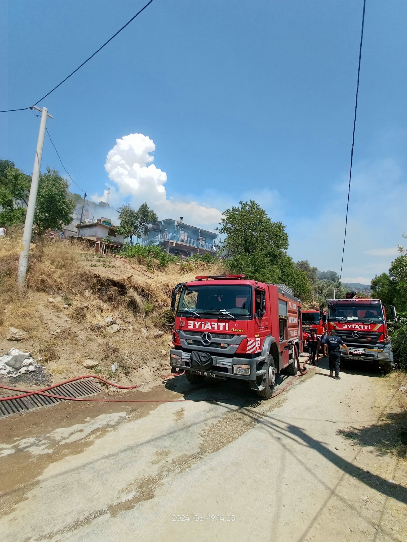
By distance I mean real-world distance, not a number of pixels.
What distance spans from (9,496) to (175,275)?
434 inches

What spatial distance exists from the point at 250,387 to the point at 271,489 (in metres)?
2.74

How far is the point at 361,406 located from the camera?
6207 mm

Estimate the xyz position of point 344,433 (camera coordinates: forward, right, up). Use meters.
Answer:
(4.73, 2.52, -2.92)

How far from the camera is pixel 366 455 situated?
403 centimetres

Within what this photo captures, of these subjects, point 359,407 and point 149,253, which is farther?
point 149,253

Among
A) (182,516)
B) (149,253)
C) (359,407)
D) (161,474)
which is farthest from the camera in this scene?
(149,253)

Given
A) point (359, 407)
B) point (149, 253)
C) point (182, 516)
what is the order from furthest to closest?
point (149, 253), point (359, 407), point (182, 516)

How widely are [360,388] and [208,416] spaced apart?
540 centimetres

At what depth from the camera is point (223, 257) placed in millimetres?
23047

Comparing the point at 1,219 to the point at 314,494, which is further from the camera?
the point at 1,219

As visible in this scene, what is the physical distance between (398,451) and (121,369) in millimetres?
6112

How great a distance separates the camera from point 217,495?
2.95 metres

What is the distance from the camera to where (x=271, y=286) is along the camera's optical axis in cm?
701

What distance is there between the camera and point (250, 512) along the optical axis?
272cm

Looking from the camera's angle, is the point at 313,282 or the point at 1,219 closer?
the point at 1,219

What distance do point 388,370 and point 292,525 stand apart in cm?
949

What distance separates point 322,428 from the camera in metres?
4.89

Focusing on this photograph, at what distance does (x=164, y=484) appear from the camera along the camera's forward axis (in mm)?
3098

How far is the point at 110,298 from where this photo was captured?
9719 mm

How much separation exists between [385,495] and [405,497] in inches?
7.9

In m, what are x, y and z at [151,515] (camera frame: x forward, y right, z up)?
(2.62, -0.52, -2.43)

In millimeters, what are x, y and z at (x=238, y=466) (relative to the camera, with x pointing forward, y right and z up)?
(3537, 474, -2626)
